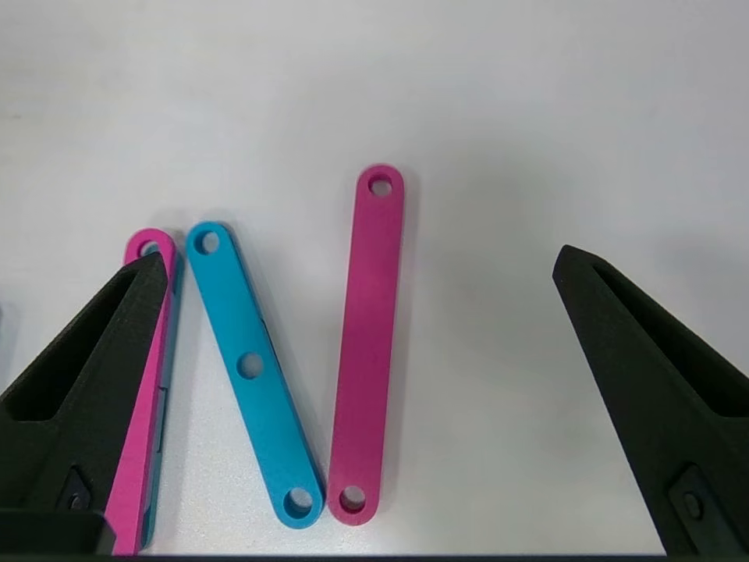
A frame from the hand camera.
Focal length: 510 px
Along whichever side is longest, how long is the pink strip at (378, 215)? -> 12.7 cm.
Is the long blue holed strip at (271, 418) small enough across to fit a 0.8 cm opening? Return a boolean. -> False
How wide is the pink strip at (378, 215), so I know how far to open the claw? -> 1.7 cm.
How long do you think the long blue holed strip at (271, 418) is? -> 11.7 cm.
